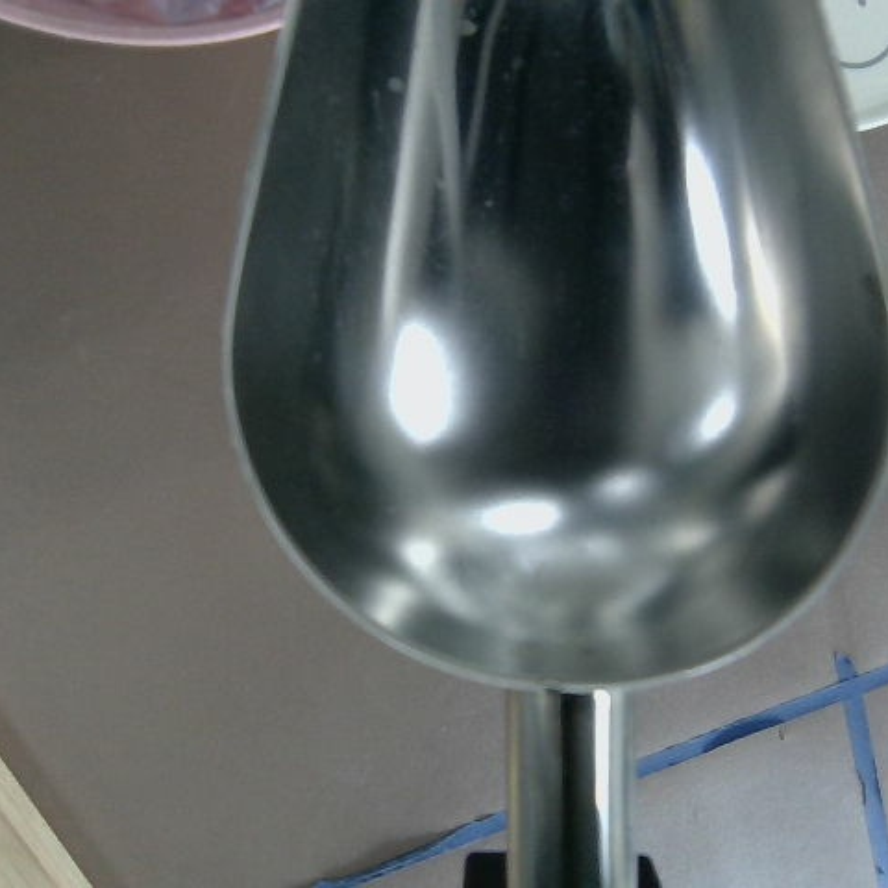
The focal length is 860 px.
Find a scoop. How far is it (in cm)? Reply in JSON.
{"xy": [561, 341], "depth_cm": 15.0}
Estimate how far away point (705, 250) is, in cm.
15.4
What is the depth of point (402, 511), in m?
0.143
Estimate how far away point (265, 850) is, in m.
0.366
